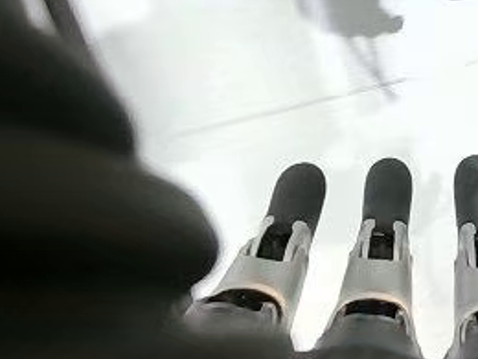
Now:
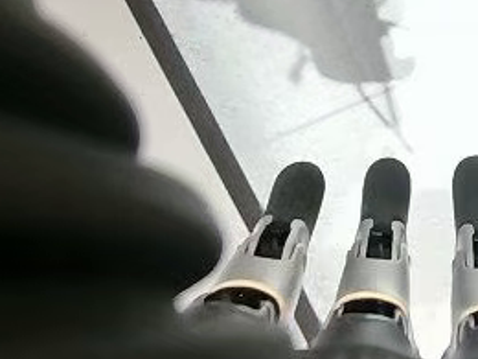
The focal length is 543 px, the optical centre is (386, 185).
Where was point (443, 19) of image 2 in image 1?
[355, 62]
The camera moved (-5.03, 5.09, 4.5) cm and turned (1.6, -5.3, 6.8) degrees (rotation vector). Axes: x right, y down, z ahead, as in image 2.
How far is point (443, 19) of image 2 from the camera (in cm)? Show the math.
Match in image 1: (355, 62)
Lens distortion: small
Corrected for the turn = (355, 62) rotated by (-1.6, 5.3, -6.8) degrees = (392, 80)
Disparity in y = 80 − 19 = 61 px
Pixels from centre = 80 − 185 = -105 px
Depth = (focal length × move down − pixels from centre × move ahead) ÷ disparity = (543 × 5.09 − (-105) × 4.5) ÷ 61 = (2763.87 − (-472.5)) ÷ 61 = 3236.37 ÷ 61 = 53.1 cm
